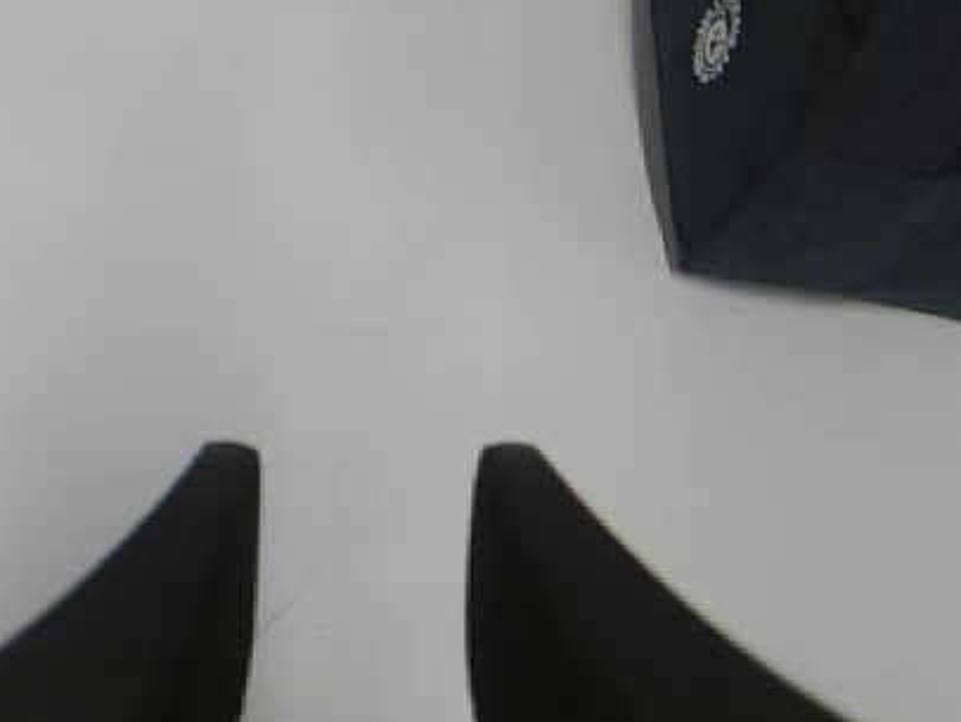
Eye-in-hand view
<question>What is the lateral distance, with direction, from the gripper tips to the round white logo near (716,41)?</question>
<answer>right by 13.7 centimetres</answer>
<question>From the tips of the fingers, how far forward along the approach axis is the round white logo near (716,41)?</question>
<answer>35.1 centimetres</answer>
